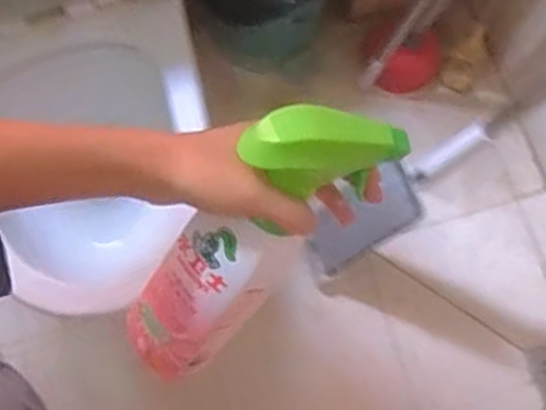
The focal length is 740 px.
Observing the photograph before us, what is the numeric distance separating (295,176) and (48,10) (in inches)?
25.42

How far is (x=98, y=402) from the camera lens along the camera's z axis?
1.297 metres

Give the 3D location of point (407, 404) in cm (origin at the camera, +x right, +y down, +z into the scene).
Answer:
(22.1, 32.5, 127.3)

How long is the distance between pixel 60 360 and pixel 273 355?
1.214 feet

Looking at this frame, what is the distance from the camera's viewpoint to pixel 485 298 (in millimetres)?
1365

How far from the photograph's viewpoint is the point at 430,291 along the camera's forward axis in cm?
135.3

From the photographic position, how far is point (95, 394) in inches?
51.26

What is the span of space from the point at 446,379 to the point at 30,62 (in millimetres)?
851

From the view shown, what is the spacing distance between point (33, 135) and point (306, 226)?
6.19 inches

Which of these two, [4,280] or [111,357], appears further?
[111,357]

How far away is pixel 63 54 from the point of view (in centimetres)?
104.5

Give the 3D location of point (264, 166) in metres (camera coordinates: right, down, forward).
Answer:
(-0.005, -0.021, 0.391)

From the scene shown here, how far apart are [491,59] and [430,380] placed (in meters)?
0.574

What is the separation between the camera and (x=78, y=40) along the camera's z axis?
1.024 meters

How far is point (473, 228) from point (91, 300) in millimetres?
743

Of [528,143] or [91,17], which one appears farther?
[528,143]

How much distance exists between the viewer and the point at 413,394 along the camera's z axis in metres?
1.283

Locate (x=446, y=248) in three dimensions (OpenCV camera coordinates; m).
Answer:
(0.311, 0.076, 1.352)

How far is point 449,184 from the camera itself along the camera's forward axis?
4.441ft

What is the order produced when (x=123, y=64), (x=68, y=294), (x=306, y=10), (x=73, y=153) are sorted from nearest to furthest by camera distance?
(x=73, y=153) < (x=68, y=294) < (x=123, y=64) < (x=306, y=10)

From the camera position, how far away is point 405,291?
1.348 m

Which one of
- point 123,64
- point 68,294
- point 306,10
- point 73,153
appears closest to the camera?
point 73,153
